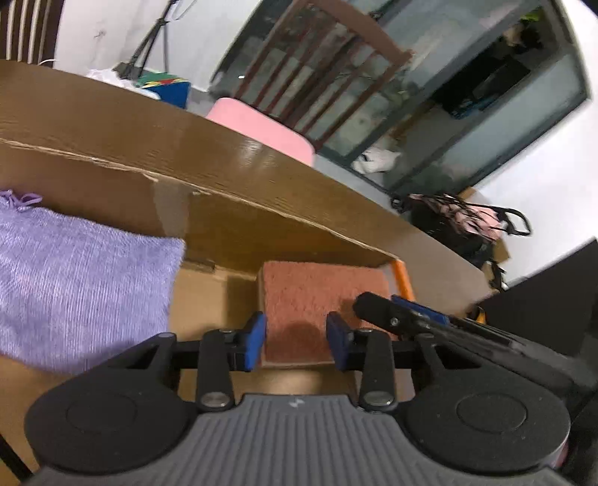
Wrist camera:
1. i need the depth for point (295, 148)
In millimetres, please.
845mm, roughly.
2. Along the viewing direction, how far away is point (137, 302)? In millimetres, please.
126mm.
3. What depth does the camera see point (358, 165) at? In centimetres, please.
Looks like 212.0cm.
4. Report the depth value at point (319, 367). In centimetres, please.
Close to 20.6cm.
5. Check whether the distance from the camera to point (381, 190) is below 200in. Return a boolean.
True
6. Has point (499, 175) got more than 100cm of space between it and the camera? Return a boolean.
True
